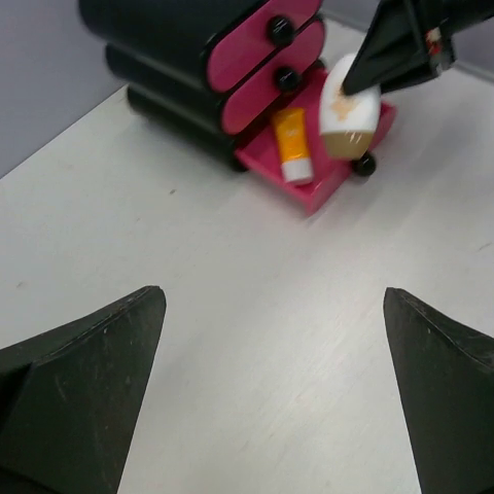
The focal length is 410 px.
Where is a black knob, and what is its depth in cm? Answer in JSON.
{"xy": [279, 28], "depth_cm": 39.5}
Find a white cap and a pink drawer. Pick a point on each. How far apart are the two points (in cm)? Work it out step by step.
White cap: at (297, 170), depth ≈ 47.1 cm
Pink drawer: at (258, 92), depth ≈ 44.5 cm
Offset in the image plane ≈ 9.3 cm
Depth offset = 47.1 - 44.5 = 2.6 cm
Distance = √(offset in the image plane² + depth offset²) = √(9.3² + 2.6²) = 9.7 cm
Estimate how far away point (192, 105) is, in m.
0.425
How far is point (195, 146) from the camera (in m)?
0.542
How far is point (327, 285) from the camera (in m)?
0.430
